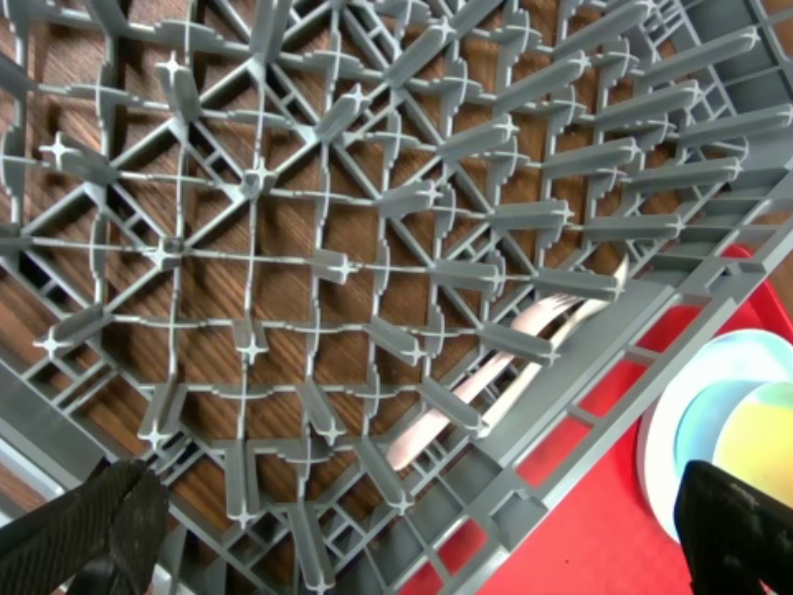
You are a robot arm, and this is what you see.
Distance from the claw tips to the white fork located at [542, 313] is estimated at 25.9 cm.
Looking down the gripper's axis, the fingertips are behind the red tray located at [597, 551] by 21.6 cm.
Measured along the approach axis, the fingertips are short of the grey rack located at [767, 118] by 29.8 cm.
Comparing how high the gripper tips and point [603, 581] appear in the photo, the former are higher.
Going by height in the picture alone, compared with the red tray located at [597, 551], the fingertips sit higher.
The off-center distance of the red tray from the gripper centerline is 13.8 cm right.
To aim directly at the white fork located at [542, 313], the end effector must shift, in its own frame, down.
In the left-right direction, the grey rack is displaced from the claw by 22.9 cm right.
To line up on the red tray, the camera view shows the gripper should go down.
